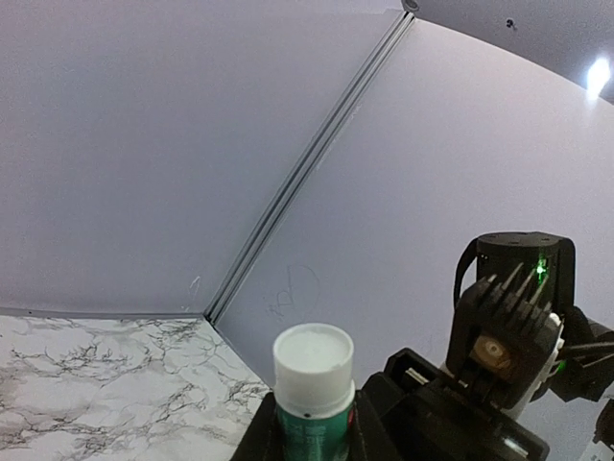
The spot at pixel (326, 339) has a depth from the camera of 0.069 metres.
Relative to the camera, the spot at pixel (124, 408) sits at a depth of 0.359 metres.
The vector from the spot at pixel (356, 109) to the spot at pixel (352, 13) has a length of 0.232 metres.
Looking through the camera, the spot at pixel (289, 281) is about 0.733 metres away.
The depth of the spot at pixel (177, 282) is 0.656 metres.
